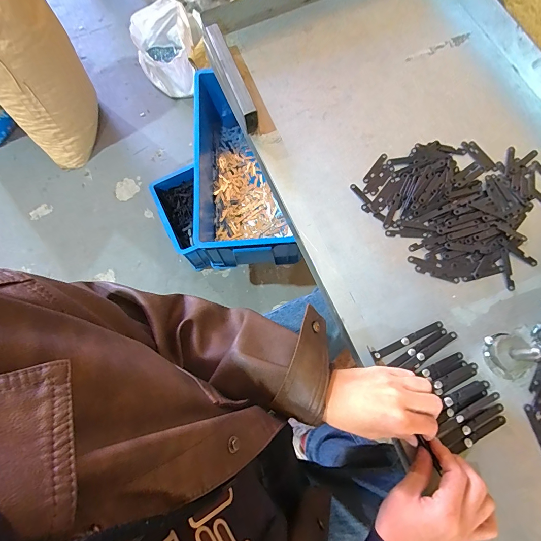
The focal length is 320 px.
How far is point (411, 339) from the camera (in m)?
0.367
